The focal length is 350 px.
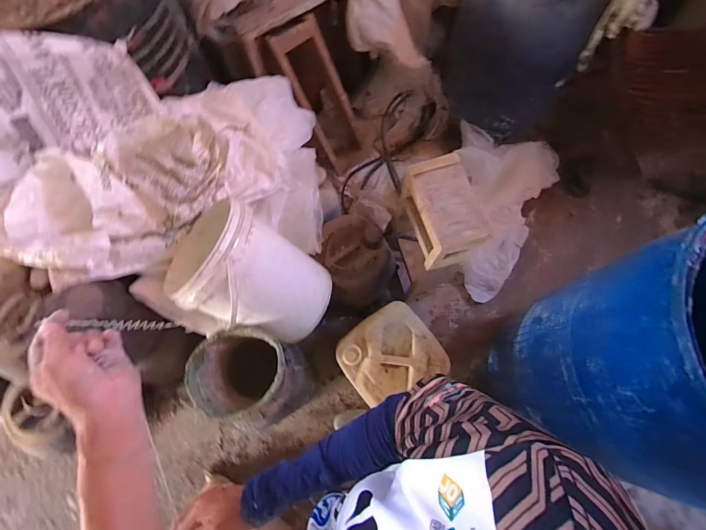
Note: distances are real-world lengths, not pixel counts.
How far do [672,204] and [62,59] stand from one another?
213.8cm

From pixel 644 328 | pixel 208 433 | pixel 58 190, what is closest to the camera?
pixel 644 328

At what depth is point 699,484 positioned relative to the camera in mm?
619

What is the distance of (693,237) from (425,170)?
1.769ft

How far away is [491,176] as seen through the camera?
4.681ft

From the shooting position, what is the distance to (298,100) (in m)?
1.313

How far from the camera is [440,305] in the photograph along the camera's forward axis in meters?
1.482

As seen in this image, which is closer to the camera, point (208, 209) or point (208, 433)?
point (208, 209)

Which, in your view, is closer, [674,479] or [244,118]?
[674,479]

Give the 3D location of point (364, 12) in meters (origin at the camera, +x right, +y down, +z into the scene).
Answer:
(0.039, -0.878, 1.216)

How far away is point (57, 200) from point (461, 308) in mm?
1368

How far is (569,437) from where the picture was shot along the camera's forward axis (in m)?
0.881

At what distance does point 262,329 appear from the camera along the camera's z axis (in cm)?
96.3

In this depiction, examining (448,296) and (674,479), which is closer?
(674,479)

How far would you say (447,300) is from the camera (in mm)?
1501

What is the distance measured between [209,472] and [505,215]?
5.224 feet

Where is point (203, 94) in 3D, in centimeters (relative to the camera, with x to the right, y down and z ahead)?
(-48.3, -54.9, 113.0)

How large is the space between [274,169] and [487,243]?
0.949 m

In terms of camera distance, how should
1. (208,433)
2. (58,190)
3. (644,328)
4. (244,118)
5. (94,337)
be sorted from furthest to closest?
(208,433)
(244,118)
(58,190)
(644,328)
(94,337)

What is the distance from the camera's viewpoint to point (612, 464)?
0.802 meters

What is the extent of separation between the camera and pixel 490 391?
53.19 inches

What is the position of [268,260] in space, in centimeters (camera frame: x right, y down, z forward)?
(-21.1, -1.1, 87.1)

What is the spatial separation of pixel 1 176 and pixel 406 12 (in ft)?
4.414
